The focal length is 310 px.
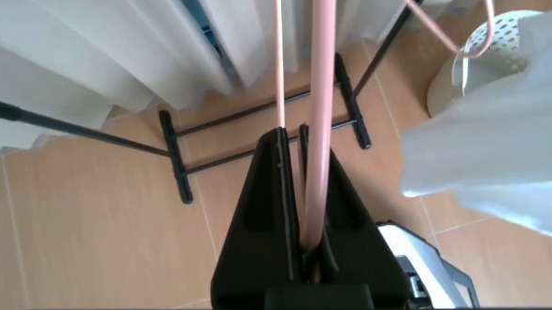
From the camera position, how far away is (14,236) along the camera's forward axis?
1266 mm

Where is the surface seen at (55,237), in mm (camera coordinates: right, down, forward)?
(-927, 348, 1252)

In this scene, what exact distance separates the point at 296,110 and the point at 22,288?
134.9 centimetres

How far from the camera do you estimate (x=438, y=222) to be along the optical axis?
1167mm

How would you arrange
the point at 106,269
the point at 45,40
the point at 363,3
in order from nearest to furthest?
the point at 45,40
the point at 363,3
the point at 106,269

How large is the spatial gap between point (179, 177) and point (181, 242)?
0.847 ft

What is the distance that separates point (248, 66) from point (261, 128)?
0.893 feet

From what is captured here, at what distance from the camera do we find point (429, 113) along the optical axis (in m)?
1.218

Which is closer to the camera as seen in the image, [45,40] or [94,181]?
[45,40]

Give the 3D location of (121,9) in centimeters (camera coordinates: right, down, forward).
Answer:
(-35.1, -33.1, 67.8)

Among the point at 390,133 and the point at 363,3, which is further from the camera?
the point at 390,133

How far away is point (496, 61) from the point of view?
1.155 meters

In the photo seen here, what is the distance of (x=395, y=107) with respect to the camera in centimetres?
123.3

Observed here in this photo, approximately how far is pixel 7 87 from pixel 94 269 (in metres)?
0.778

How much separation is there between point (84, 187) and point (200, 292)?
2.184 feet

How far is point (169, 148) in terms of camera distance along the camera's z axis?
1236 mm

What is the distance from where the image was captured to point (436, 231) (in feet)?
3.816

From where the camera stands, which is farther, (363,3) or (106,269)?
(106,269)

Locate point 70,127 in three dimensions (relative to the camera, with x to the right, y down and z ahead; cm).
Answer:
(-44.0, -5.9, 63.8)

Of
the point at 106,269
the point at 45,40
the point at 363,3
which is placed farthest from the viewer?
the point at 106,269

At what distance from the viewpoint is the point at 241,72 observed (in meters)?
1.058

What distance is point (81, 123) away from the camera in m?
1.185

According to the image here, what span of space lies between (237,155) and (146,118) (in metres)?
0.440
